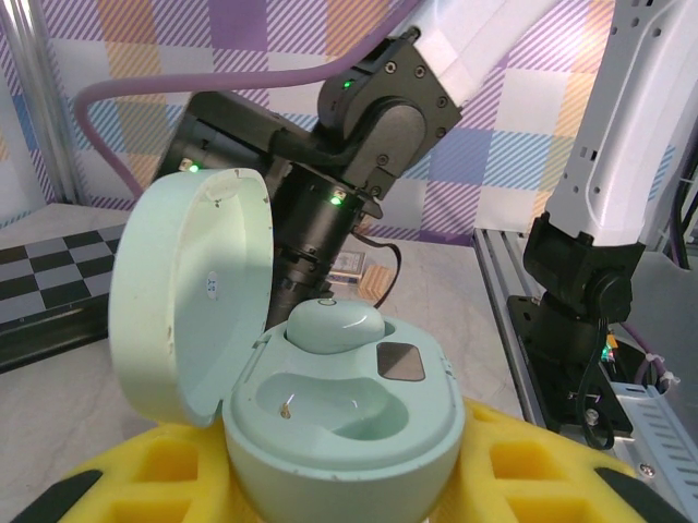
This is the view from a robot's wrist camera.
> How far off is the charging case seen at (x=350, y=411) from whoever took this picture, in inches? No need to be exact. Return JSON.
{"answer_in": 3}
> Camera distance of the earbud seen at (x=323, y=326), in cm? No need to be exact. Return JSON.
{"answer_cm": 8}
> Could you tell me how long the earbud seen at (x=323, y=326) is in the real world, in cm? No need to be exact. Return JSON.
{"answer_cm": 2}
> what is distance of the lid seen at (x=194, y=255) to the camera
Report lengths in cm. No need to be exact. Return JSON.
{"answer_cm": 7}
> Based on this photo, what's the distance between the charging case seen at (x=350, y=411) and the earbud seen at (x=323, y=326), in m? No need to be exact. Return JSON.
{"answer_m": 0.02}
